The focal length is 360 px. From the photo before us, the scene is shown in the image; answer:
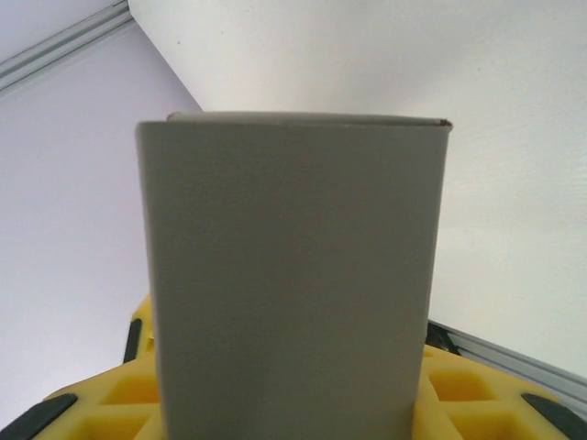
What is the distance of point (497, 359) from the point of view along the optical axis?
0.398 m

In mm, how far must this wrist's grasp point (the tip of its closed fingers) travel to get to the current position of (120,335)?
753

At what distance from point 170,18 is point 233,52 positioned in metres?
0.184

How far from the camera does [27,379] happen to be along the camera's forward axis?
668 millimetres

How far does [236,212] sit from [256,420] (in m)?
0.035

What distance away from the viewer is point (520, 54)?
0.176 metres

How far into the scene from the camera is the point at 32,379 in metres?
0.671

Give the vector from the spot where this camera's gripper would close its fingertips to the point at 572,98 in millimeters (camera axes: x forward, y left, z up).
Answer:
(76, -132, 94)

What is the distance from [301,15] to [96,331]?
0.699 metres

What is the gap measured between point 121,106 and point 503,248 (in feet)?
2.348

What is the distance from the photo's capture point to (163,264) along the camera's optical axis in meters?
0.053

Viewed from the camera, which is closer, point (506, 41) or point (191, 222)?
point (191, 222)

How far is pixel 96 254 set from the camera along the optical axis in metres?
0.704

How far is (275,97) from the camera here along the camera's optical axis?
16.75 inches

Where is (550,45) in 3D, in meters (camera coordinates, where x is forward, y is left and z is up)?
(0.163, -0.117, 0.080)

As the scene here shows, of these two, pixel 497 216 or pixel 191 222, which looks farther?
pixel 497 216

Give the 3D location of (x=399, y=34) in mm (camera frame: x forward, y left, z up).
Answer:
(226, -66, 118)

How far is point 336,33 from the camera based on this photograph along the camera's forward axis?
0.272 m

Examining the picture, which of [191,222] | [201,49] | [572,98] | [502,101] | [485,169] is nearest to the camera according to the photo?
[191,222]

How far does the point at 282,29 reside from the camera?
12.77 inches

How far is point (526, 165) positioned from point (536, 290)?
0.115 metres

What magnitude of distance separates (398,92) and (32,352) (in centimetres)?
78.3

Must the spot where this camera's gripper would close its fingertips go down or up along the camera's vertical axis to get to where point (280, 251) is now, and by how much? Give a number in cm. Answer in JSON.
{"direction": "up", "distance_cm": 3.1}

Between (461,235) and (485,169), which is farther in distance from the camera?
(461,235)

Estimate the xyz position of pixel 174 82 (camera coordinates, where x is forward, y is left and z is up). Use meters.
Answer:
(0.747, 0.253, 0.287)

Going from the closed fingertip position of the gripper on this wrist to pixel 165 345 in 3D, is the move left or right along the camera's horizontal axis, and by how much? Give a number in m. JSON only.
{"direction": "left", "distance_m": 0.021}

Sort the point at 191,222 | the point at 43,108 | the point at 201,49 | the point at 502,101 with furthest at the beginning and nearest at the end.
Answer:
1. the point at 43,108
2. the point at 201,49
3. the point at 502,101
4. the point at 191,222
